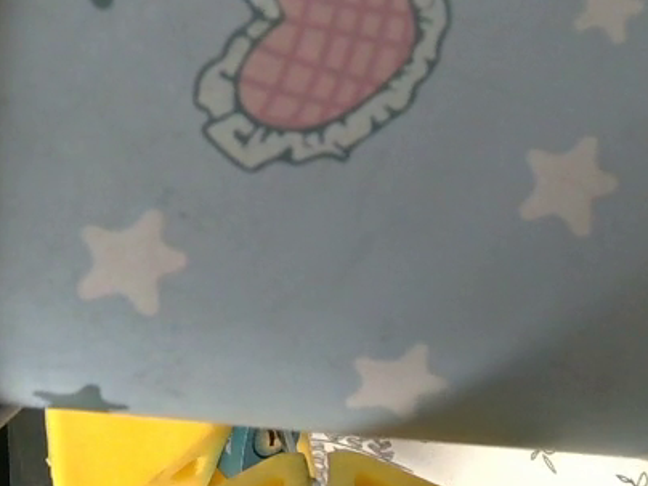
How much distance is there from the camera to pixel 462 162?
4.6 centimetres

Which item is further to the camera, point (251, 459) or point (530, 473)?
point (530, 473)

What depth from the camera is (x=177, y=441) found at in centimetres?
10.6

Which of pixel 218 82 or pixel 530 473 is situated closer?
pixel 218 82

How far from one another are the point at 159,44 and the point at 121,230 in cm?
1.4

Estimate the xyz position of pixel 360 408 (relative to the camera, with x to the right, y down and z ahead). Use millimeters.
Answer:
(3, 14, 54)

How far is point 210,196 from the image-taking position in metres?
0.05

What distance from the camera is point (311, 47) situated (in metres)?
0.05

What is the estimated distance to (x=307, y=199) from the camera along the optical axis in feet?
0.15

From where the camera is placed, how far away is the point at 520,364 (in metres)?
0.05

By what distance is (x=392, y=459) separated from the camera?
0.696 feet

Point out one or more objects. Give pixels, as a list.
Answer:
- padlock [255,446]

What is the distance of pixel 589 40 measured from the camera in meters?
0.05

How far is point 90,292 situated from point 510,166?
0.03 metres

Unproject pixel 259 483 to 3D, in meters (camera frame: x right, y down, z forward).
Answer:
(-0.008, 0.031, 0.081)

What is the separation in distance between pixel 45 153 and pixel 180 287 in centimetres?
1.5

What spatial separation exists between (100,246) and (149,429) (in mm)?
68

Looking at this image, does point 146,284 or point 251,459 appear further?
point 251,459
